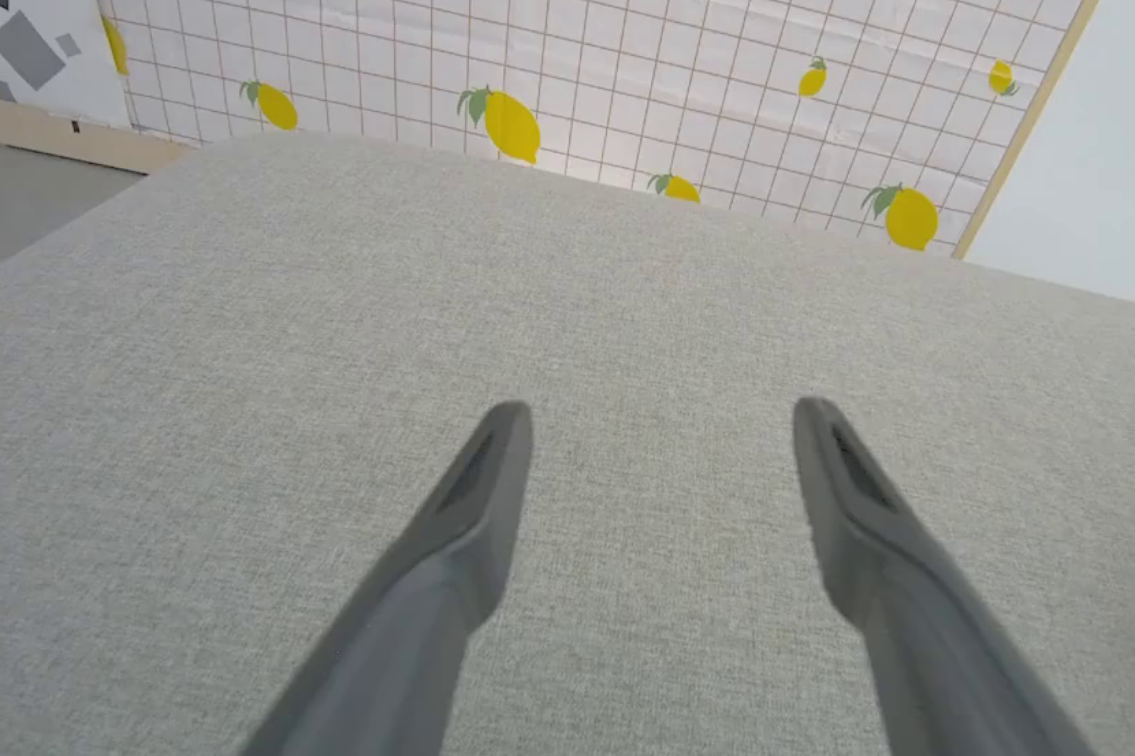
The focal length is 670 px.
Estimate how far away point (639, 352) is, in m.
0.30
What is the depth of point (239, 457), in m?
0.22
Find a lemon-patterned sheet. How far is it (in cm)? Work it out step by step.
Position in the image: (776, 60)
Edge pixels: (126, 79), (1042, 79)
Size in the image = 1042 - 126 = 916 px
Real size ≈ 123.5 cm
Depth = focal length × real size / size in the image = 670 × 123.5 / 916 = 90.3 cm
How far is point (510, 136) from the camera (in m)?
0.93
